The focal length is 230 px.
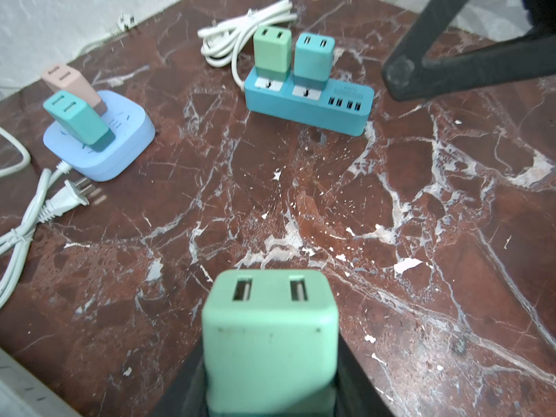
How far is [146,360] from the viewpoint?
7.72 inches

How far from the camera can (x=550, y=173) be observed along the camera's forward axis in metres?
0.266

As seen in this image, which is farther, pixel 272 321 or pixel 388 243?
pixel 388 243

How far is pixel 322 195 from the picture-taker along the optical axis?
0.853 feet

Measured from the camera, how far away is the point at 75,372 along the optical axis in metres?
0.193

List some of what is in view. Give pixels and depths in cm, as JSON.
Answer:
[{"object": "mint-green plug", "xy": [270, 335], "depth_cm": 6.7}, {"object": "light-blue square socket", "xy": [125, 141], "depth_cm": 26.3}]

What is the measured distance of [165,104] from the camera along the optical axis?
0.328m

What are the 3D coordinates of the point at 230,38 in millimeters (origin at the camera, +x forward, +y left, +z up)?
(343, 71, 235)

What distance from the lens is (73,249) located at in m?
0.239

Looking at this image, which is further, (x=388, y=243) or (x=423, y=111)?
(x=423, y=111)

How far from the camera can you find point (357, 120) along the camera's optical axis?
0.904 feet

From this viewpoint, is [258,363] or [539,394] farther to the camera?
[539,394]

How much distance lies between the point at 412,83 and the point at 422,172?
0.212 m

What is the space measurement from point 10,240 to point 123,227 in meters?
0.101

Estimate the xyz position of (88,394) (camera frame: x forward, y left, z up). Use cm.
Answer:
(18.7, 15.3, -14.0)

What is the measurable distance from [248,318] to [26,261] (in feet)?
0.980

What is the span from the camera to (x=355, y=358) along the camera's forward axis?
2.93 inches
